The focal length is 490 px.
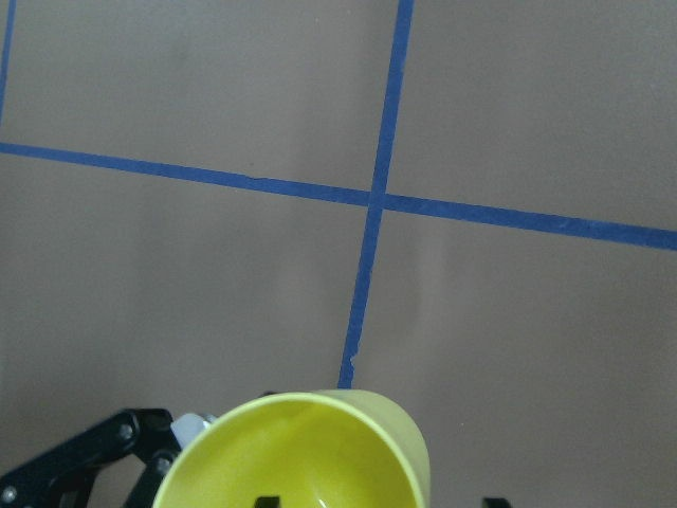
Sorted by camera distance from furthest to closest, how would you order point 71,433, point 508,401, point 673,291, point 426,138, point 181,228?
point 71,433
point 181,228
point 426,138
point 508,401
point 673,291

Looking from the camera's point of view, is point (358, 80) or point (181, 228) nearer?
point (358, 80)

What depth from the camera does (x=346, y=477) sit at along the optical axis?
18.6 cm

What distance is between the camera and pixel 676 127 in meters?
0.25

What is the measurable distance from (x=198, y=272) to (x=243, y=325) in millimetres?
56

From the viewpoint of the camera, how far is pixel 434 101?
29.8 cm

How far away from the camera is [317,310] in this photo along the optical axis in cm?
32.9

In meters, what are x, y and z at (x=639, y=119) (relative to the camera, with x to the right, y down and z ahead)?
(0.157, -0.070, 0.254)

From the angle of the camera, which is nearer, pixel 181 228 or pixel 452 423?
pixel 452 423

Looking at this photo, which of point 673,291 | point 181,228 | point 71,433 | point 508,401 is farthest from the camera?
point 71,433

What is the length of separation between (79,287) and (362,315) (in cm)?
26.3

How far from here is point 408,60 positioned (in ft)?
1.00

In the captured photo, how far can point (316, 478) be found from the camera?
18.7 centimetres

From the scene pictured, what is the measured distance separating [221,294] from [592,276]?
9.64 inches

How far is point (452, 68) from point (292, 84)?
0.362ft

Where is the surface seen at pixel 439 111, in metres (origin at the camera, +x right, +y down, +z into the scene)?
(0.061, -0.086, 0.297)

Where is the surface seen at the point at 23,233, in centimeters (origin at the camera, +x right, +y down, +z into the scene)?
(-29.4, -1.8, 45.5)

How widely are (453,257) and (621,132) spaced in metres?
0.11

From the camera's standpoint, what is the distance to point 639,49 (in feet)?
0.83

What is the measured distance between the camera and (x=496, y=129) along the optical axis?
0.28m

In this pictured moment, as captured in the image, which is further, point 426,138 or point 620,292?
point 426,138

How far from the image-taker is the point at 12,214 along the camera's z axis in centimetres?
46.2

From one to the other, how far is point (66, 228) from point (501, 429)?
388mm
